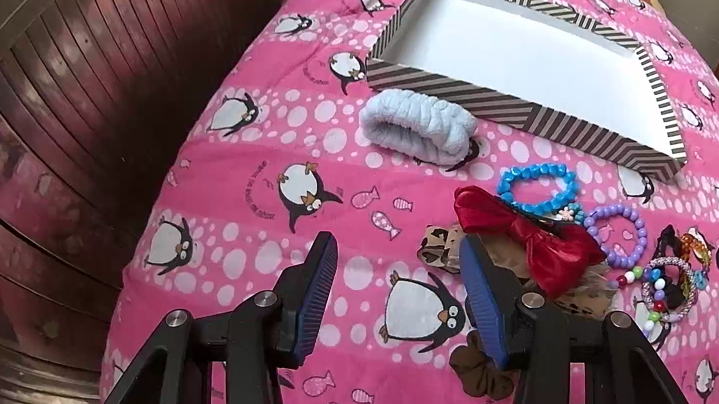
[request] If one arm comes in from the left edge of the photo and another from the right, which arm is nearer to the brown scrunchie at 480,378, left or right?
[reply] right
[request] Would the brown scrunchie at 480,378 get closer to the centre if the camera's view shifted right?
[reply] yes
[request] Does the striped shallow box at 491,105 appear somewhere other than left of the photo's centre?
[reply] yes
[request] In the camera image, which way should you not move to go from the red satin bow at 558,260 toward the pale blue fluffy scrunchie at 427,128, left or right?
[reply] right
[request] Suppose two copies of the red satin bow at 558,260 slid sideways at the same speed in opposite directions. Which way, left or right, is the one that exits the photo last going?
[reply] left
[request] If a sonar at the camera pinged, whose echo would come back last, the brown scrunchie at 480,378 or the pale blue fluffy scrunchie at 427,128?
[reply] the pale blue fluffy scrunchie
